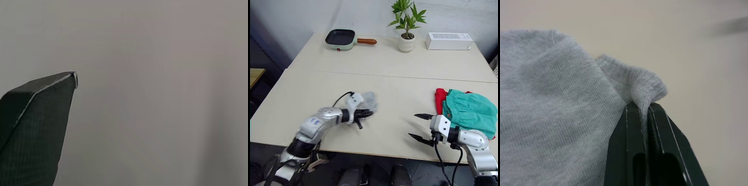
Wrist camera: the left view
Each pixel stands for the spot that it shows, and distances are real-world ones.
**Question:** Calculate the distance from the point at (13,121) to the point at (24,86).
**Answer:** 1.9 cm

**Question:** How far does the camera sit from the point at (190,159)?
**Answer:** 12.9 cm

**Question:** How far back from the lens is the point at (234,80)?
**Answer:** 14.6 cm

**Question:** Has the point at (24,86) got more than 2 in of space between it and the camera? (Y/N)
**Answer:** Y

